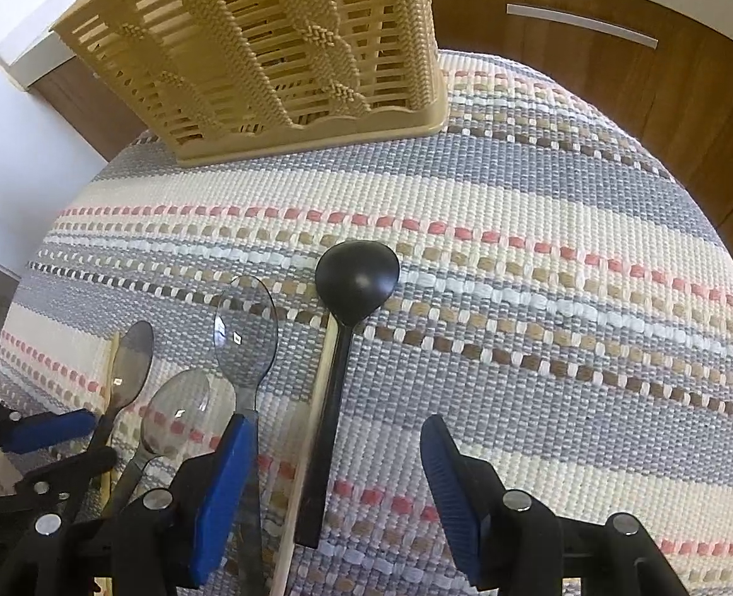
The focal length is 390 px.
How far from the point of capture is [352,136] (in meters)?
0.213

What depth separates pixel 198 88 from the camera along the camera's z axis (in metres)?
0.176

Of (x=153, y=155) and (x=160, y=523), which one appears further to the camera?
(x=153, y=155)

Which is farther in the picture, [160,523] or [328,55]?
[328,55]

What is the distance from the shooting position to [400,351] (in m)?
0.167

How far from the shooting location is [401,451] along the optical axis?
15.1 cm

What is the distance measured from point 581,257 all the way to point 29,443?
0.300m

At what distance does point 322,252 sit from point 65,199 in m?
0.570

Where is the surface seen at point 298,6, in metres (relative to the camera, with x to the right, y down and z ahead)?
(-0.026, -0.127, 0.131)

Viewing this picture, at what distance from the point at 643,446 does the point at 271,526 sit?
0.558 feet

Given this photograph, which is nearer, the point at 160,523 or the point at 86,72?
the point at 160,523

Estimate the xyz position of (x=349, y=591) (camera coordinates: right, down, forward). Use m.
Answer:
(-0.005, 0.124, 0.131)

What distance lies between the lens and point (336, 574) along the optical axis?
134 mm

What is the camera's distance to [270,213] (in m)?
0.210

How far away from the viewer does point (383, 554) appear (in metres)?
0.135

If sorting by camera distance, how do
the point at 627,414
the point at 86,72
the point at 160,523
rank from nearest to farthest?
the point at 160,523
the point at 627,414
the point at 86,72

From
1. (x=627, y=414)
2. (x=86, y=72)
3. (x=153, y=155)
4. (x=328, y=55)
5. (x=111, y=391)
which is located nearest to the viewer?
(x=627, y=414)

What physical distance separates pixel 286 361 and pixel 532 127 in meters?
0.189

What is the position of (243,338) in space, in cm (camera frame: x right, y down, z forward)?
(-6.1, 1.9, 18.4)

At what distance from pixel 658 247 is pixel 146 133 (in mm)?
380

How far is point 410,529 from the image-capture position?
0.138 meters

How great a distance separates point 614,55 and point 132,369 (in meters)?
0.463

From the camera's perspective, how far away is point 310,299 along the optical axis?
18.5 cm
